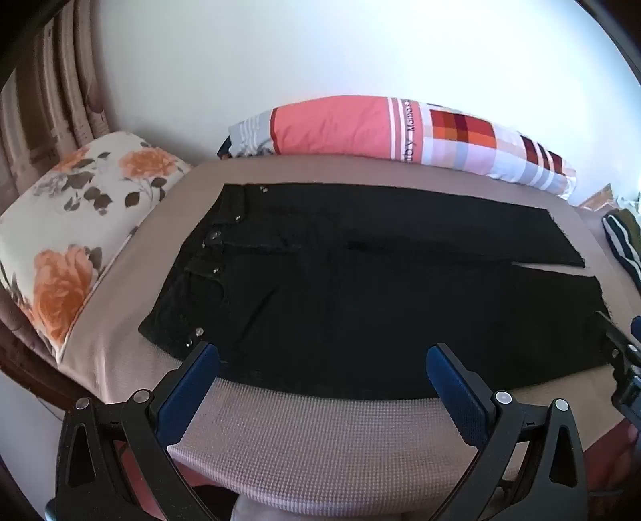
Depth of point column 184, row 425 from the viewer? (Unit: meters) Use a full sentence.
The z-distance from the camera to point column 184, row 425 is 0.07 meters.
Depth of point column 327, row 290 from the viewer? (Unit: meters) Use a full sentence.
The z-distance from the camera to point column 327, row 290 is 0.29 meters.
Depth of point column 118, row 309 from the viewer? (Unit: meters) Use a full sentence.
The z-distance from the camera to point column 118, row 309 is 0.29 meters.
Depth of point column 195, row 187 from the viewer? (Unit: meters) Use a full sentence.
The z-distance from the camera to point column 195, row 187 is 0.51 meters.
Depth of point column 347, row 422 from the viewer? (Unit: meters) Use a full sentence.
The z-distance from the camera to point column 347, row 422 is 0.20 meters.
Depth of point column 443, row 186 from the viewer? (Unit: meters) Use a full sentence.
The z-distance from the camera to point column 443, row 186 is 0.46 meters.
